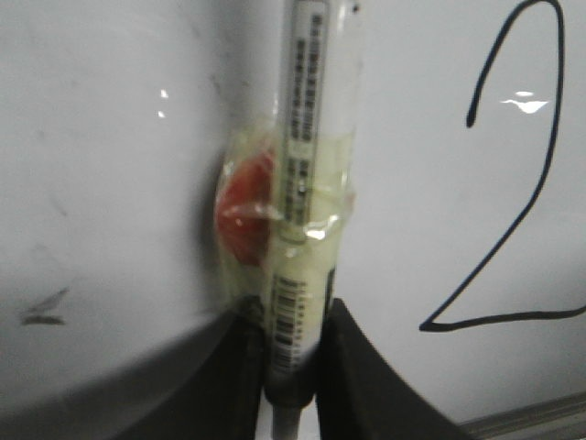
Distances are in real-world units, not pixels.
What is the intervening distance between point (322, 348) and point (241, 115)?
5.1 centimetres

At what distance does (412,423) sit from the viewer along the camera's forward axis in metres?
0.065

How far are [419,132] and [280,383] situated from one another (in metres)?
0.064

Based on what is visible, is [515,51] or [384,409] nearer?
[384,409]

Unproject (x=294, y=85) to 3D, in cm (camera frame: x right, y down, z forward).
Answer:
(0.0, -1.7, 6.5)

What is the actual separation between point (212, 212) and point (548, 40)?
0.091 meters

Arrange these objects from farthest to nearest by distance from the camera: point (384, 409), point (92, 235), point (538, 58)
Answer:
point (538, 58)
point (92, 235)
point (384, 409)

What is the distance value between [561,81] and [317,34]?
86 mm

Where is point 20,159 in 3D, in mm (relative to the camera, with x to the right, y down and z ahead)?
(-49, -8, 81)

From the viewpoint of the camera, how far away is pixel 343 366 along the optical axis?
8.2cm

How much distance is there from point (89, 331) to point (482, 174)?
10.1 centimetres

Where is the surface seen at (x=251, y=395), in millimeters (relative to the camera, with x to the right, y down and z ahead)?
(-7, 31, 73)

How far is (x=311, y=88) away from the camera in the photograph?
0.210ft

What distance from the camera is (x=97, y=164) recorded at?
0.280 feet

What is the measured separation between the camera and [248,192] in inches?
3.08

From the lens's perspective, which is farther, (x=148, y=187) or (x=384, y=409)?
(x=148, y=187)

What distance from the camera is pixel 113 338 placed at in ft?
0.322

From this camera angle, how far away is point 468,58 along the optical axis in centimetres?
10.6

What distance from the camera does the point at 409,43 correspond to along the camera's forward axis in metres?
0.100

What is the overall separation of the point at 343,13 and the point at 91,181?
0.183 ft

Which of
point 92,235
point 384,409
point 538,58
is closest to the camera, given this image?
point 384,409

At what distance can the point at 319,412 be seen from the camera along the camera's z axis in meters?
0.102

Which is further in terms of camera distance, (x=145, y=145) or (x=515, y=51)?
(x=515, y=51)
